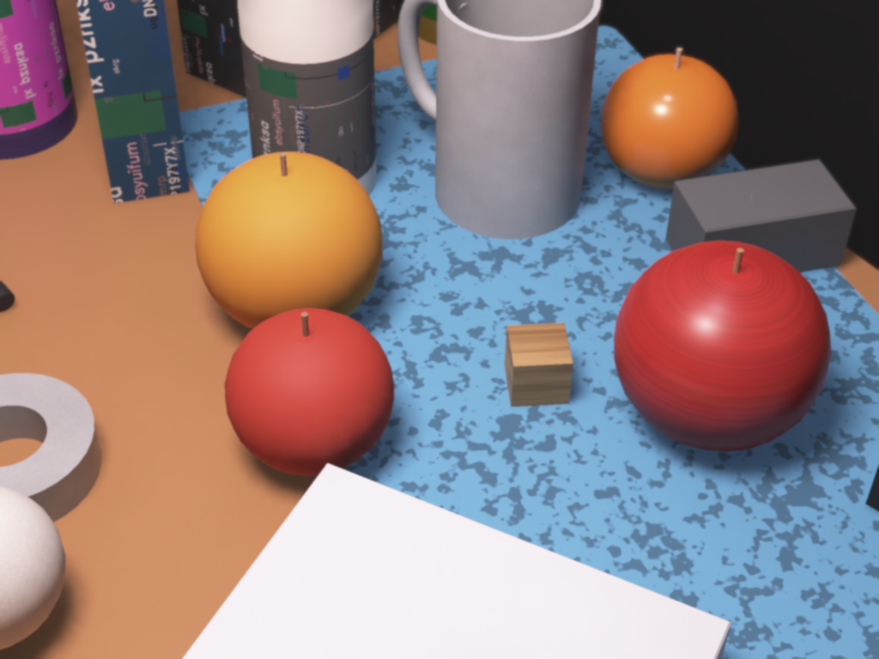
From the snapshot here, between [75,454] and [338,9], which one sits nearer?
[75,454]

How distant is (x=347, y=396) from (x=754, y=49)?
741mm

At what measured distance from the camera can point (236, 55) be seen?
0.722 m

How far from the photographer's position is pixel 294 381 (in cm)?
51.1

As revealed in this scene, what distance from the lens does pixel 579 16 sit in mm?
633

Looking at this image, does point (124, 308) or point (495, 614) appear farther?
point (124, 308)

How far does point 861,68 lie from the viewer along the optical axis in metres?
1.061

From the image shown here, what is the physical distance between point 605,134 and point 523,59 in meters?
0.092

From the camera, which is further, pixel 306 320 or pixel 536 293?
pixel 536 293

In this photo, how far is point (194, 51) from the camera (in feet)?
2.426

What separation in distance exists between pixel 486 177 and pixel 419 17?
0.088m

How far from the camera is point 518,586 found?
18.94 inches

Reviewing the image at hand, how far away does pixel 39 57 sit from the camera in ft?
2.214

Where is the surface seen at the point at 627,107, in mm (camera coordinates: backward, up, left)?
(-653, 102, -86)

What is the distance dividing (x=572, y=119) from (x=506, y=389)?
0.417ft

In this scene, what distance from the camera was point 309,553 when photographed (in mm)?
490

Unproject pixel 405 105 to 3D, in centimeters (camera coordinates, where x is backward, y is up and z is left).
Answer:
(-73.5, 11.6, 1.8)
